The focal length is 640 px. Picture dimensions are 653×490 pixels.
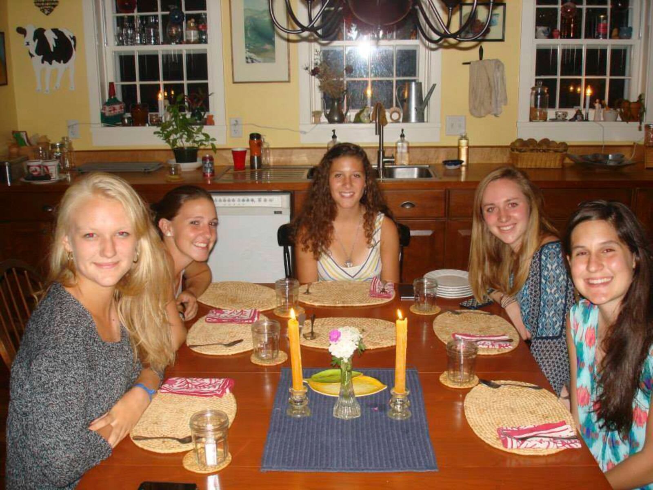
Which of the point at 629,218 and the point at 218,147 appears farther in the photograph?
the point at 218,147

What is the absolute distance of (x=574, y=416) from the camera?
186 centimetres

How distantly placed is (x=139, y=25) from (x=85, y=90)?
585 mm

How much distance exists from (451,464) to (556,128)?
11.7 feet

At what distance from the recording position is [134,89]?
4.63m

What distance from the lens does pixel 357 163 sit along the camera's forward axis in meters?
2.79

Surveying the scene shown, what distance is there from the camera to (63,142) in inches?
175

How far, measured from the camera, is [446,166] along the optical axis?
424 cm

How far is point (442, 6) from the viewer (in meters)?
4.06

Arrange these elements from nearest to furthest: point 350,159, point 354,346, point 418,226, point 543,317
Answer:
point 354,346
point 543,317
point 350,159
point 418,226

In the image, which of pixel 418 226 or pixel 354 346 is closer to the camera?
pixel 354 346

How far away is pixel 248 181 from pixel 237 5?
4.07 feet

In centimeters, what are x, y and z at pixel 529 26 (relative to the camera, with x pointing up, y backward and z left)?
(143, -423, -133)

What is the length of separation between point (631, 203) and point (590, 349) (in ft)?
7.63

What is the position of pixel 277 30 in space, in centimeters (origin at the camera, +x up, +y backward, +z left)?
(140, -420, 32)

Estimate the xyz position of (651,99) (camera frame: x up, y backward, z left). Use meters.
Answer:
(0.98, -4.34, -2.19)

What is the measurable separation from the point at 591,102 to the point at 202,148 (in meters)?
2.76

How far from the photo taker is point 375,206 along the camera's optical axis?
286 centimetres

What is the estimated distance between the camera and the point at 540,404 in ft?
5.02

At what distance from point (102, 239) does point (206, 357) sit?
18.4 inches

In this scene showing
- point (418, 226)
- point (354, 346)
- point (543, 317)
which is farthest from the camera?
point (418, 226)

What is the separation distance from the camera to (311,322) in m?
2.01
